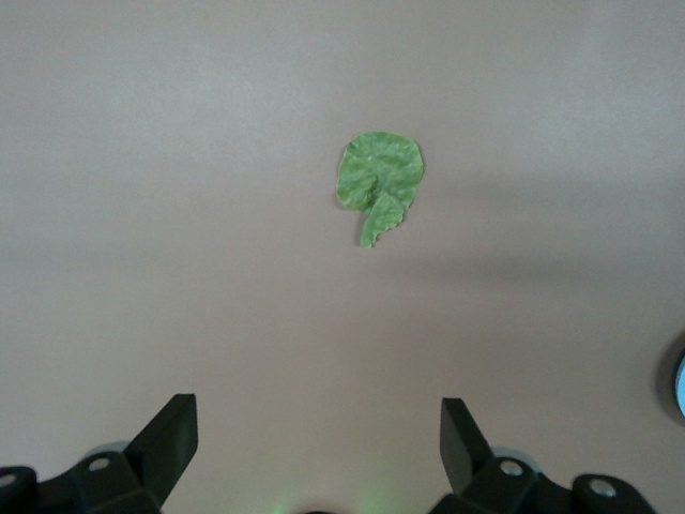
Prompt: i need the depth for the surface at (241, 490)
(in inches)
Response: About 26.6 inches.

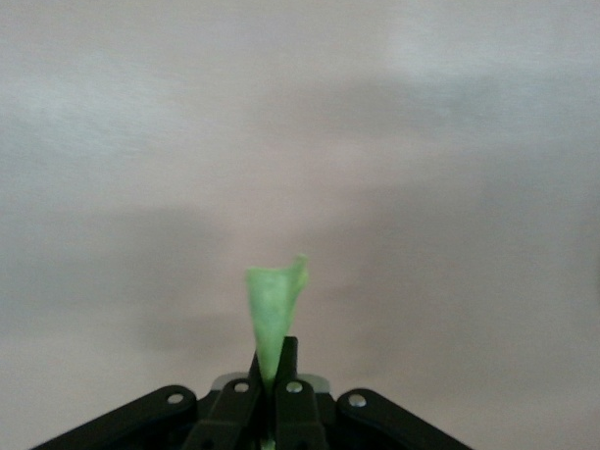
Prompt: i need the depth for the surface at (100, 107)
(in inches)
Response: About 8.9 inches.

